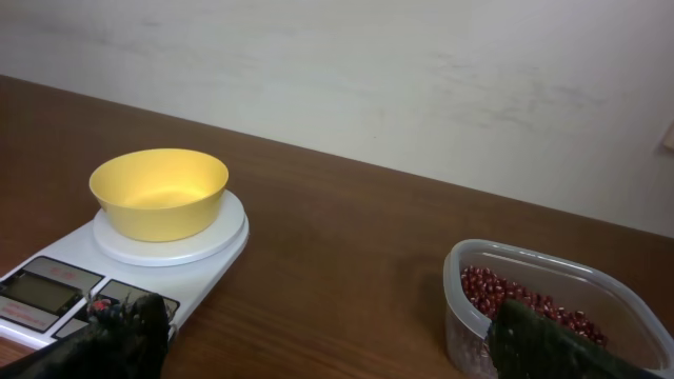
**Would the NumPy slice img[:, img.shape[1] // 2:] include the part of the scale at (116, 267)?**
no

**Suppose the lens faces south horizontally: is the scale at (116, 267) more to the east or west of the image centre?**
east

